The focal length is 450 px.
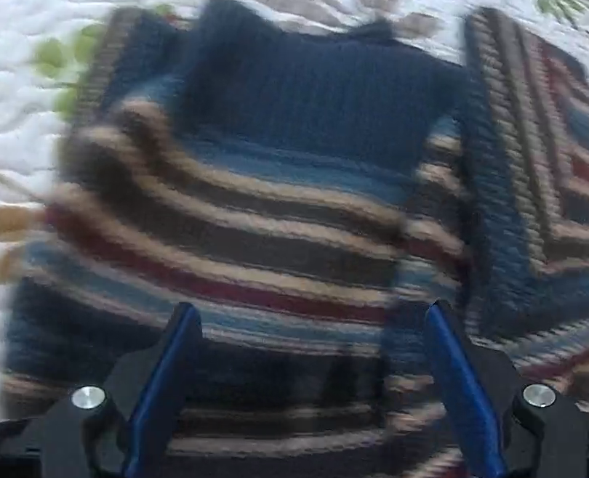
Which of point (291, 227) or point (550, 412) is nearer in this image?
point (550, 412)

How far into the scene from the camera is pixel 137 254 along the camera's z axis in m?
0.177

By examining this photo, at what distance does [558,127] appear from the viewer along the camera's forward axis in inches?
8.59

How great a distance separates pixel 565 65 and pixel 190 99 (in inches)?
9.33

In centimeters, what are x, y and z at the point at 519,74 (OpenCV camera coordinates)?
(13.1, -9.3, 22.3)

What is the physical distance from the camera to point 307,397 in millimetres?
198

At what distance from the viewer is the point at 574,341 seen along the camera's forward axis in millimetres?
199

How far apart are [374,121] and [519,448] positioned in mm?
188

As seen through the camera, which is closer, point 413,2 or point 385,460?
point 385,460

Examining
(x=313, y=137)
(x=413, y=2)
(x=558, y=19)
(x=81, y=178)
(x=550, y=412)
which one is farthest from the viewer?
(x=558, y=19)

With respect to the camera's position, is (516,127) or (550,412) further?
(516,127)

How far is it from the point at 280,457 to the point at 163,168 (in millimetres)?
141

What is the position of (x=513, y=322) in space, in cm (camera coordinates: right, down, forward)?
(10.3, 4.2, 19.2)

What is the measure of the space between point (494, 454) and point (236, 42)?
8.47 inches

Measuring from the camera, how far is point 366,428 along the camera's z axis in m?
0.204

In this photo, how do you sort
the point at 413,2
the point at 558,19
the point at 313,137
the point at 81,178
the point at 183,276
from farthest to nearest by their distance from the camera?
the point at 558,19 → the point at 413,2 → the point at 313,137 → the point at 183,276 → the point at 81,178

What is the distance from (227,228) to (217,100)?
0.206ft

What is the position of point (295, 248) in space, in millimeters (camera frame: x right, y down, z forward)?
(0, 5, 206)

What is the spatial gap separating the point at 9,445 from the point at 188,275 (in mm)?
122

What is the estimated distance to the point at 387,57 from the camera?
23.8 centimetres

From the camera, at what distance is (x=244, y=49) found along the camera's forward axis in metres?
0.217

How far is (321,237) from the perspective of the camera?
0.686 ft

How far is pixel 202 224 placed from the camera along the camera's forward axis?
0.198 metres
